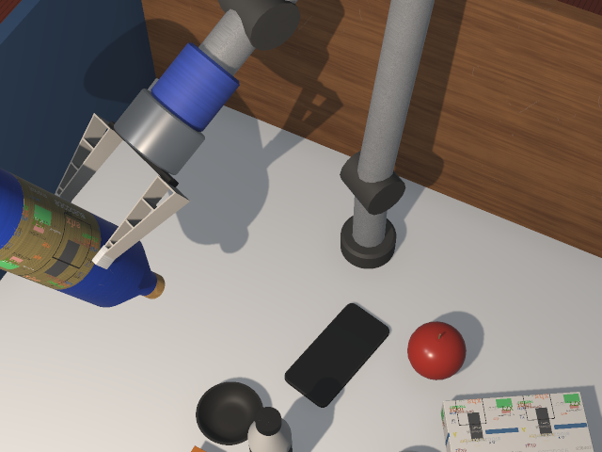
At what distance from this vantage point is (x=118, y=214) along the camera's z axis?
1.548 m

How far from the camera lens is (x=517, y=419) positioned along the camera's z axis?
1.331 metres

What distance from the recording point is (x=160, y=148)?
1058mm

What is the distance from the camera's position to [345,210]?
1.547 meters

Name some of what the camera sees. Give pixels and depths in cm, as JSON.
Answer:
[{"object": "bottle", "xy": [67, 248], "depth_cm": 104.4}]

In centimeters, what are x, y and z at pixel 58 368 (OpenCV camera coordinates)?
(-32.1, 18.9, 141.5)

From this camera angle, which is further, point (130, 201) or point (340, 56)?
point (130, 201)

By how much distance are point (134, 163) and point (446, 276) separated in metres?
0.492

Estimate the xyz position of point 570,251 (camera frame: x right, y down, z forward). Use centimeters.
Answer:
(37.9, 3.6, 150.4)

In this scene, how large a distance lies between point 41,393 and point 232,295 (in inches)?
11.18

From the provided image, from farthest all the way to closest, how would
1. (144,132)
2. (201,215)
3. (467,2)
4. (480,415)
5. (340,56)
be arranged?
(201,215) → (340,56) → (480,415) → (467,2) → (144,132)

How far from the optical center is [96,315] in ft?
4.783

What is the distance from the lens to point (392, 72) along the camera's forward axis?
3.909 feet

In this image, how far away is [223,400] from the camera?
138.1 centimetres

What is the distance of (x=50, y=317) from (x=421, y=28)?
0.658 meters

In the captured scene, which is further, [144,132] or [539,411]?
[539,411]

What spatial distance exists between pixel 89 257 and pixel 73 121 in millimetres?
479

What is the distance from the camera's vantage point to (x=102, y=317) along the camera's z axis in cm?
145.6
